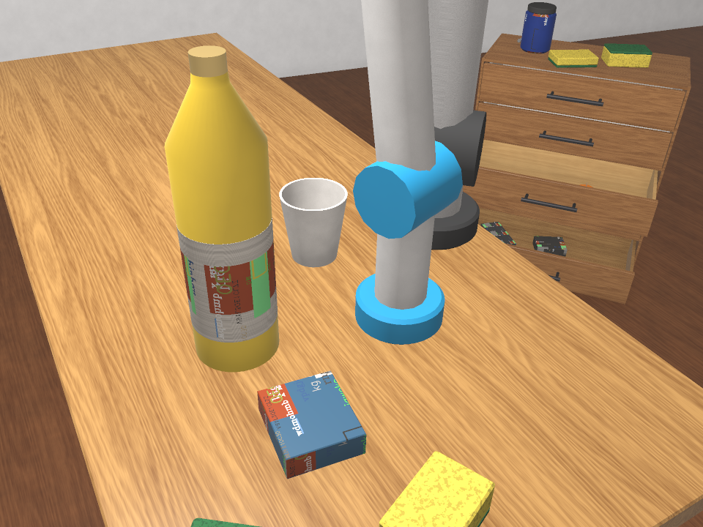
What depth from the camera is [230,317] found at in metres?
0.637

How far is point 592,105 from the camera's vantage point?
170.7 cm

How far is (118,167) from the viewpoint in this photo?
3.420 feet

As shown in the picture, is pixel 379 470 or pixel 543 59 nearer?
pixel 379 470

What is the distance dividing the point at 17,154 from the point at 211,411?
2.214 feet

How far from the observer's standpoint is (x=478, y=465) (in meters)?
0.589

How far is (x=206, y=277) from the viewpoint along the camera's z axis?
613 mm

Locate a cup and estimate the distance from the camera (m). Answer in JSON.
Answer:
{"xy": [313, 225], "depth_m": 0.786}

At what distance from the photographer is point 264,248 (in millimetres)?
619

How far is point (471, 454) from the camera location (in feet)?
1.963

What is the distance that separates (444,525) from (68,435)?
1.165 m

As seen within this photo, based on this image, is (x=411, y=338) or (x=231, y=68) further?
(x=231, y=68)

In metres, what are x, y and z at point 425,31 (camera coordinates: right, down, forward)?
(0.063, -0.199, 0.572)

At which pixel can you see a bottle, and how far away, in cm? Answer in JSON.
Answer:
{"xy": [223, 218], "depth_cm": 57.5}

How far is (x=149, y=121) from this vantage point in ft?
3.895

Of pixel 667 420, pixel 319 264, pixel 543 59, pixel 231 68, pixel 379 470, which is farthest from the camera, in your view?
pixel 543 59

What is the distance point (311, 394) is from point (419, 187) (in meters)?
0.215

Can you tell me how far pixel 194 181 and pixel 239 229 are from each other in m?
0.059

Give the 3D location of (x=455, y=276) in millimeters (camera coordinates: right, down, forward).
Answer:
(127, 16, 821)
